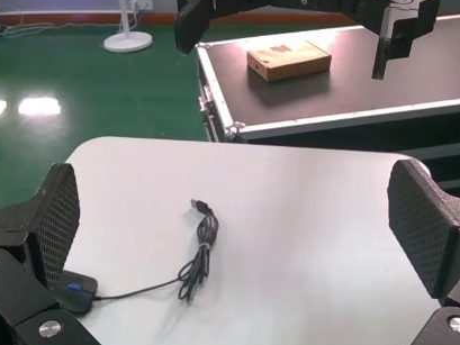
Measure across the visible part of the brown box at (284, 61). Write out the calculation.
Real span ≈ 26.6 cm
Endpoints: (250, 67), (328, 54)
Apparent span = sqrt((328 - 250)^2 + (67 - 54)^2) = 79 px
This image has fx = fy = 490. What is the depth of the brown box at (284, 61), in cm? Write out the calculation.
Distance = focal length * real span / apparent span = 490 * 26.6 / 79 = 165.0 cm
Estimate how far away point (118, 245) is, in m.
0.66
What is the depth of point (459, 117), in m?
1.42
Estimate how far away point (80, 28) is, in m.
3.58
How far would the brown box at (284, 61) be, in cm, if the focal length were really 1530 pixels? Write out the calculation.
Distance = focal length * real span / apparent span = 1530 * 26.6 / 79 = 515.2 cm
